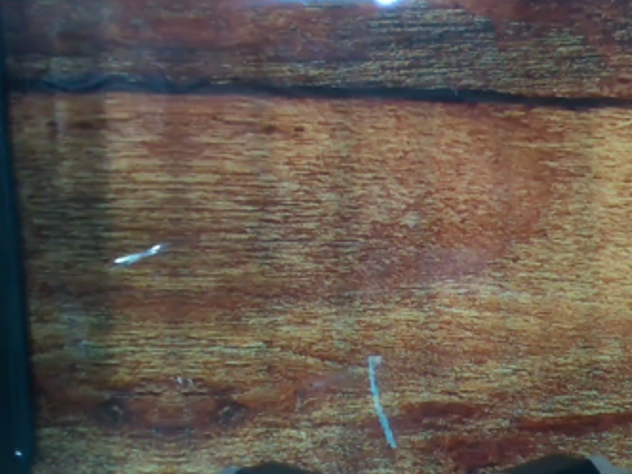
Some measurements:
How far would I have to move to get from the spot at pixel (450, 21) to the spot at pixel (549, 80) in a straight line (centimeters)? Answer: 5.7 centimetres
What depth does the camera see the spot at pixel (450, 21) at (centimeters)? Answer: 42.0 centimetres
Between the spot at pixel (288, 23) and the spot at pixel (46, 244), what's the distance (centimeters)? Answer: 16.0 centimetres
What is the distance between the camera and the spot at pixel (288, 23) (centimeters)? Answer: 42.9 centimetres
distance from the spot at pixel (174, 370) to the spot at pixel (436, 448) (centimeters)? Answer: 13.5 centimetres
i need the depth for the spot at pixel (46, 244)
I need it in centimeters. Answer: 44.2 centimetres
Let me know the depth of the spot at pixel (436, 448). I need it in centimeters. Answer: 42.2 centimetres
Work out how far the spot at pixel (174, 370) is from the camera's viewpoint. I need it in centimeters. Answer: 43.7 centimetres
